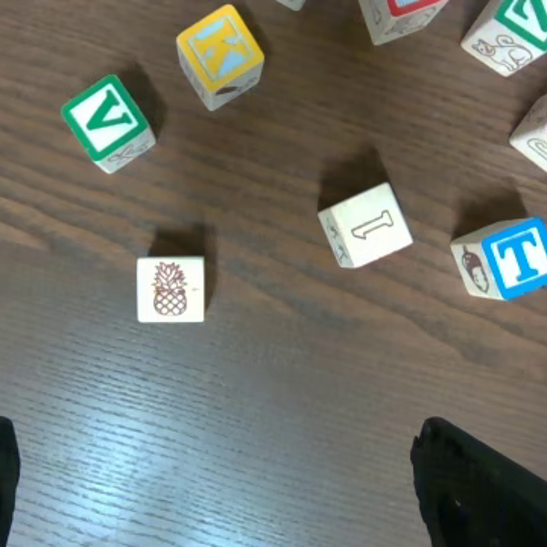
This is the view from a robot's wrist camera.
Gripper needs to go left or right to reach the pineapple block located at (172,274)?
With the gripper as reference, the pineapple block located at (172,274) sits to the left.

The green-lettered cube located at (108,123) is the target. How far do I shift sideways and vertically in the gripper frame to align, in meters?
The alignment correction needed for the green-lettered cube located at (108,123) in the gripper frame is 0.046 m to the left and 0.035 m up.

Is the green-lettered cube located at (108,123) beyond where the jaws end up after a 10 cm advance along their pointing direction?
yes

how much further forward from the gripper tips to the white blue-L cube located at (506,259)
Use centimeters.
Counting only the direction the gripper points, the white blue-L cube located at (506,259) is ahead of the jaw tips by 13.4 cm.

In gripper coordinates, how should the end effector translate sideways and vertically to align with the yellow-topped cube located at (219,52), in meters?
The sideways and vertical offset from the gripper's axis to the yellow-topped cube located at (219,52) is 0.004 m to the right and 0.065 m up.

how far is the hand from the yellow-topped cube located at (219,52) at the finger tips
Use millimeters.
The distance from the fingertips to the yellow-topped cube located at (219,52) is 183 mm.

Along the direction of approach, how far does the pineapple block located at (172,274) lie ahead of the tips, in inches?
Along where the gripper points, the separation between its tips and the pineapple block located at (172,274) is 5.1 in.

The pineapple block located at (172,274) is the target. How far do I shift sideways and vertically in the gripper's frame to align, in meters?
The sideways and vertical offset from the gripper's axis to the pineapple block located at (172,274) is 0.017 m to the left and 0.026 m down.

